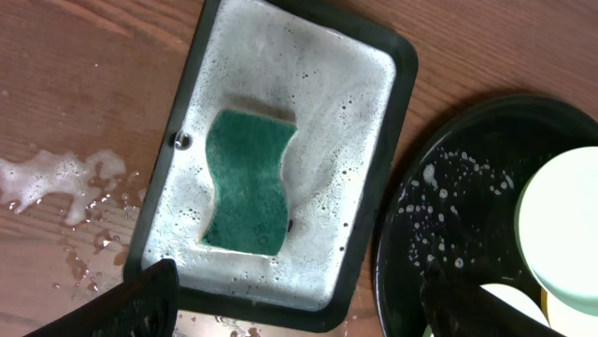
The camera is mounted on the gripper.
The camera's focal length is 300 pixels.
If I wanted my jaws lined up with the sponge @ [249, 183], how far would I slide sideways?
4.3 cm to the left.
Determine the axial distance between the fingertips and the sponge @ [249, 183].
15.0 cm.
